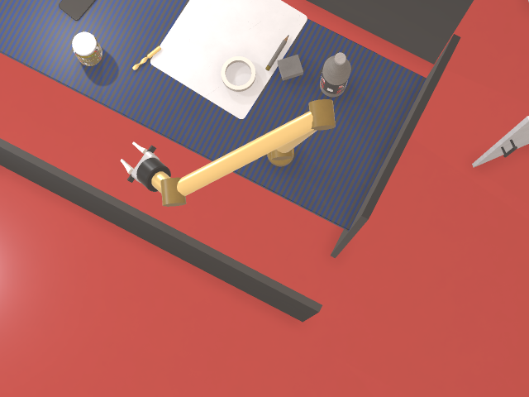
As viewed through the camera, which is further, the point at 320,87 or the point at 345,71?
the point at 320,87

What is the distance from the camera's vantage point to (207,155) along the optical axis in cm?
329.2

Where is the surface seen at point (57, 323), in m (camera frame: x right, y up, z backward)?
(-0.723, -0.438, -3.997)

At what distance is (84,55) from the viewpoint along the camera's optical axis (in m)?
3.21

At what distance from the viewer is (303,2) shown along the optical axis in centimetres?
415.6

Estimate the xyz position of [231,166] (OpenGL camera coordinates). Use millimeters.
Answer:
(-81, 79, -2832)

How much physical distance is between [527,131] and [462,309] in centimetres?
76.5

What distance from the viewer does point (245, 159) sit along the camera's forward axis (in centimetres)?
282.3

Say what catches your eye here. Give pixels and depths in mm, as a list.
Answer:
- marker (277, 54): 3319 mm
- block (290, 67): 3292 mm

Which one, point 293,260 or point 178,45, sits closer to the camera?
point 178,45

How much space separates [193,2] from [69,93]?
92.1 centimetres

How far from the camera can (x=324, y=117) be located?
2.77m

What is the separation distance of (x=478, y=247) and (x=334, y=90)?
3.593ft

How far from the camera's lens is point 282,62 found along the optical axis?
3.29 m

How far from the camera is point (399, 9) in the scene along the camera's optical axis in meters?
3.76

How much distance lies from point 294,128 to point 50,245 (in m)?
1.53

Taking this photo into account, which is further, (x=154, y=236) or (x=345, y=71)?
(x=154, y=236)

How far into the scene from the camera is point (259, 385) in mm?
3974
